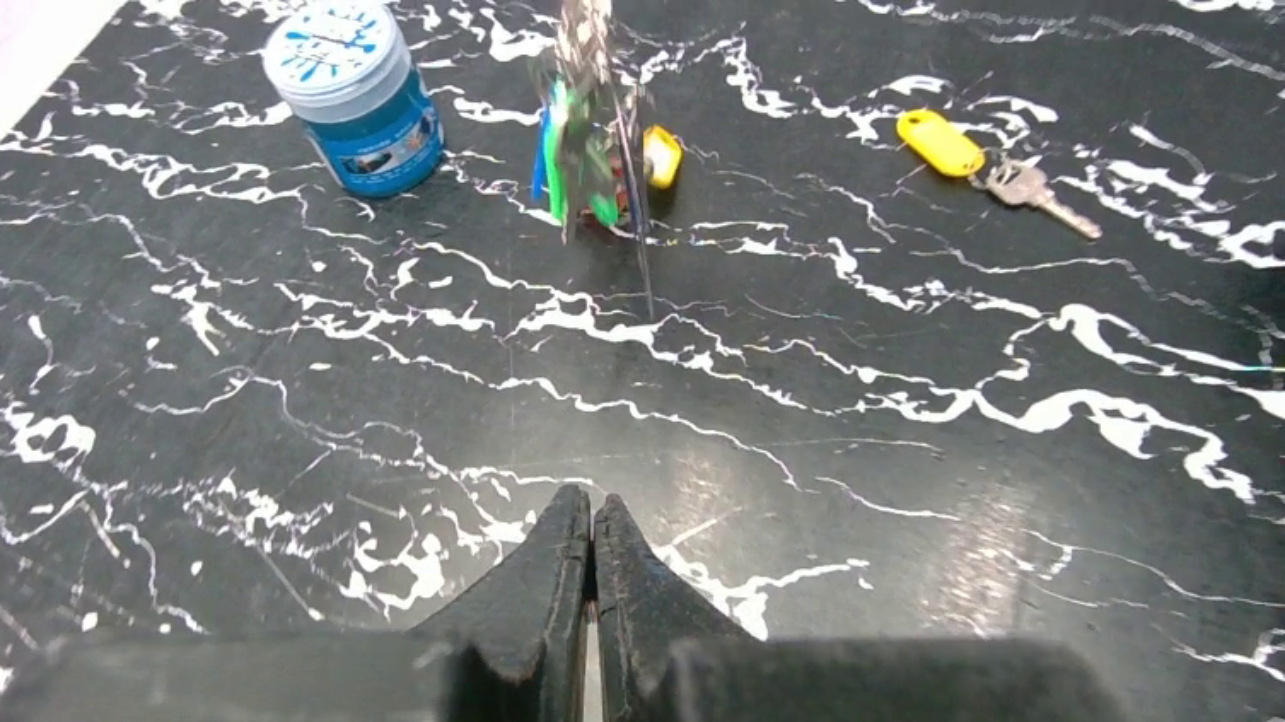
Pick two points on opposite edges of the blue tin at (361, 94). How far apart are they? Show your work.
Real size: about 5.9 cm
Endpoints: (307, 131), (411, 62)
Size in pixels = sqrt((411 - 307)^2 + (131 - 62)^2) = 125 px
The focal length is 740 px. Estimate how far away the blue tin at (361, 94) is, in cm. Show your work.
Depth = focal length * real size / size in pixels = 740 * 5.9 / 125 = 34.9 cm
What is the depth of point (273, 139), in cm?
41.7
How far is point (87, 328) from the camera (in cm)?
37.5
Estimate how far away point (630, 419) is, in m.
0.313
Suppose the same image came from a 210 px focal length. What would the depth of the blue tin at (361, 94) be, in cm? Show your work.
Depth = focal length * real size / size in pixels = 210 * 5.9 / 125 = 9.9 cm
